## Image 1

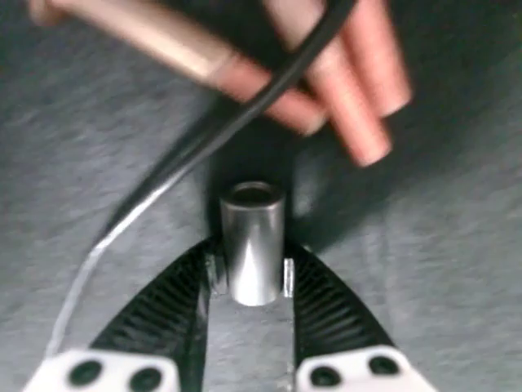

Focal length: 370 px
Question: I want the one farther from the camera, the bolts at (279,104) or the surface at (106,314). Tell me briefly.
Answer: The surface at (106,314), by depth.

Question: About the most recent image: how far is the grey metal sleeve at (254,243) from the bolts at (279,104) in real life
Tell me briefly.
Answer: Approximately 0.04 m.

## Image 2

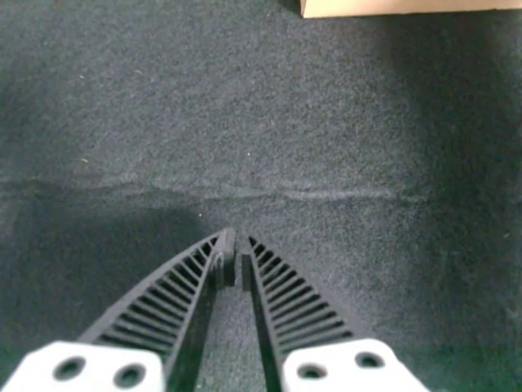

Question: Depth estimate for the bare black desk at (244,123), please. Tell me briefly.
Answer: Approximately 0.17 m.

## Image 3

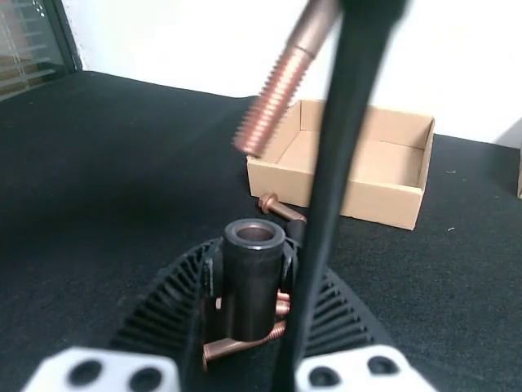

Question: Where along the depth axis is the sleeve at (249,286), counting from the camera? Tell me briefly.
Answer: Estimated at 0.12 m.

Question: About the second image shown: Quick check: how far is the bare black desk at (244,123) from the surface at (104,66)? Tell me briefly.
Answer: Around 0.07 m, point to point.

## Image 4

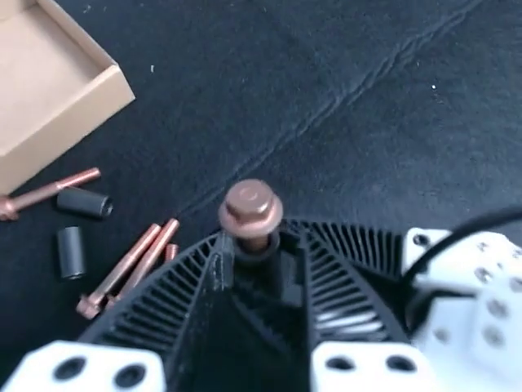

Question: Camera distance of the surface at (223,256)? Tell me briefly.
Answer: Looks like 0.12 m.

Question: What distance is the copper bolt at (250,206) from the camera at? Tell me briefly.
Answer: Looks like 0.11 m.

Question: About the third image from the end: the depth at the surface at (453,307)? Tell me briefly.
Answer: About 0.15 m.

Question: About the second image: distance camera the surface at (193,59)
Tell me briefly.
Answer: 0.18 m.

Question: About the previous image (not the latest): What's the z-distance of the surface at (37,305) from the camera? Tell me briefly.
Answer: Depth: 0.27 m.

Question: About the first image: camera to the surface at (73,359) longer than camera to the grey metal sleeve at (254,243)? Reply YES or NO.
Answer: NO

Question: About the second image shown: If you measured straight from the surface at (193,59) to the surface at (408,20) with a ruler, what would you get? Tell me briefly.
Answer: Approximately 0.11 m.

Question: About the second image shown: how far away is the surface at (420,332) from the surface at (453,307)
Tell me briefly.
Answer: roughly 0.02 m

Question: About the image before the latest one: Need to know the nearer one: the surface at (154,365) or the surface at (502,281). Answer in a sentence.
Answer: The surface at (154,365) is the nearer one.

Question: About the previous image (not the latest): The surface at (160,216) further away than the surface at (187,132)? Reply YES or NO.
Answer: NO

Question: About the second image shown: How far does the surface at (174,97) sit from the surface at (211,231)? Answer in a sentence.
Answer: The distance is about 0.07 m.

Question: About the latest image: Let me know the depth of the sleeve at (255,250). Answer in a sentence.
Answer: The depth is 0.12 m.

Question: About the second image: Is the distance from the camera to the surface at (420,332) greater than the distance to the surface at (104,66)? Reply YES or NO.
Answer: NO

